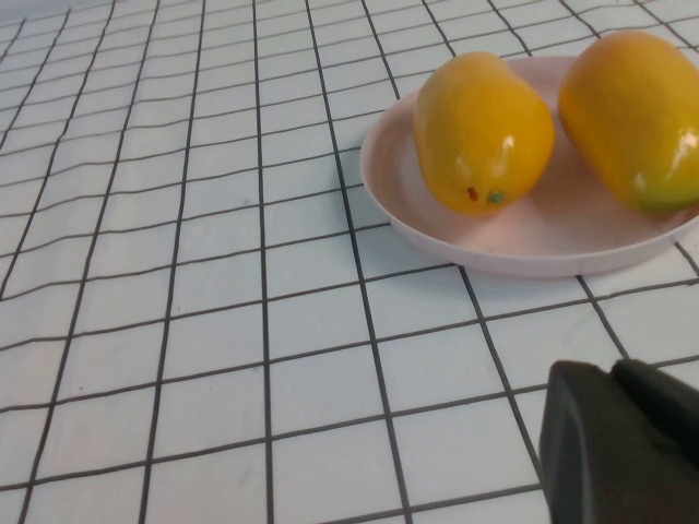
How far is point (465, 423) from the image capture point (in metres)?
0.261

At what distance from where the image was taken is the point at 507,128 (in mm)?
301

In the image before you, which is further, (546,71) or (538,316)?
(546,71)

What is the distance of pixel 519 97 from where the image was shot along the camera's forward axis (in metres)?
0.313

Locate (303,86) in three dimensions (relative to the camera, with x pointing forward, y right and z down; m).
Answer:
(0.507, -0.032, -0.141)

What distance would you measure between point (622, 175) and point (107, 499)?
0.265m

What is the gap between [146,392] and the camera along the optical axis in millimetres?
307

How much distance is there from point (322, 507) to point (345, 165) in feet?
0.748

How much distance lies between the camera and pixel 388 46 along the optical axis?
0.527 m

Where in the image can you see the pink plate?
(524, 249)

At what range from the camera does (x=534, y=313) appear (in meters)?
0.294

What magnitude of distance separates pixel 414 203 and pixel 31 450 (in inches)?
8.86

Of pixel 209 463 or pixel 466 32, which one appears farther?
pixel 466 32

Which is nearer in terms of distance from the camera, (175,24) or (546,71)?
(546,71)

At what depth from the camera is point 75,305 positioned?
0.365m

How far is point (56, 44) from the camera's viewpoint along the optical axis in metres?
0.702

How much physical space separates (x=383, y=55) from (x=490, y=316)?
292 millimetres

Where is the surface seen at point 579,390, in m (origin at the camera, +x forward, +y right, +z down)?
(0.097, 0.034, 0.017)
